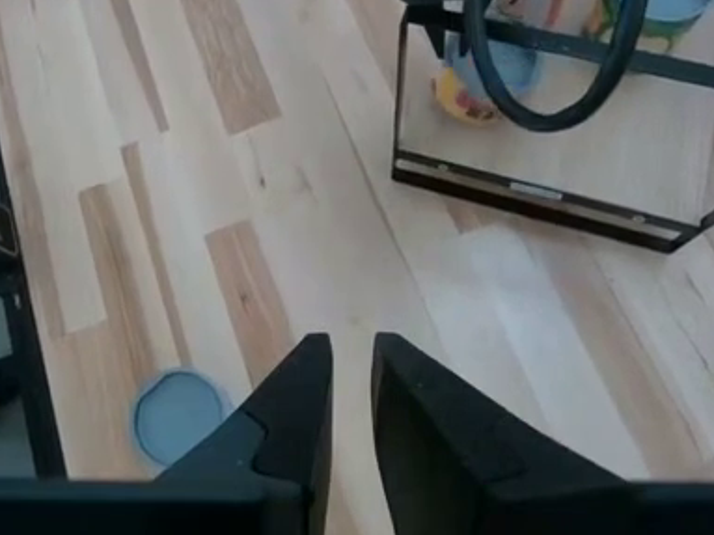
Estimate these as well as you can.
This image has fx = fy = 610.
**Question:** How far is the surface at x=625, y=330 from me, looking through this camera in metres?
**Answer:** 0.427

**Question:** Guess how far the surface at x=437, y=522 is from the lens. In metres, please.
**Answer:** 0.073

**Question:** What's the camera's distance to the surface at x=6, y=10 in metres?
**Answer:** 0.541

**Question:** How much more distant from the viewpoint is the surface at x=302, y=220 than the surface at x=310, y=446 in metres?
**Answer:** 0.394

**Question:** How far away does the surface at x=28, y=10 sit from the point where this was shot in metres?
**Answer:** 0.540

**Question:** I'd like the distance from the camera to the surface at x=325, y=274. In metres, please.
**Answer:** 0.447

